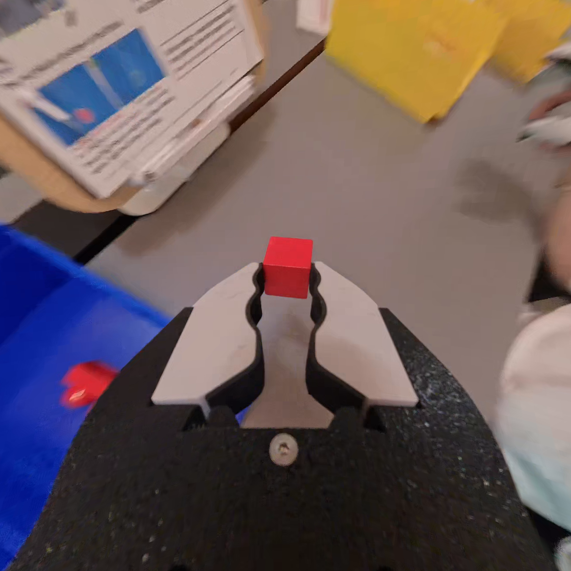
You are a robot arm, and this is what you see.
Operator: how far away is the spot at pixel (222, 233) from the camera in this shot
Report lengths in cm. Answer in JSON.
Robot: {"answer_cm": 36.1}
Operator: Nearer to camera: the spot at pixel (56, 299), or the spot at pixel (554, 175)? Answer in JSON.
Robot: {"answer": "spot at pixel (56, 299)"}
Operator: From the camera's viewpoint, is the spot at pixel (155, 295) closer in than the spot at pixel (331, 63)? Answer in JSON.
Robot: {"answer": true}
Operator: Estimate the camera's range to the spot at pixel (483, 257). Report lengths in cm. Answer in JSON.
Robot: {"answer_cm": 42.3}
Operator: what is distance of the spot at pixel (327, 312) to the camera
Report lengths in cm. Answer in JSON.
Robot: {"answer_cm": 9.0}
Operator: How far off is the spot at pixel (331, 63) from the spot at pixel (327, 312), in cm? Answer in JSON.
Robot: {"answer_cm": 64.3}
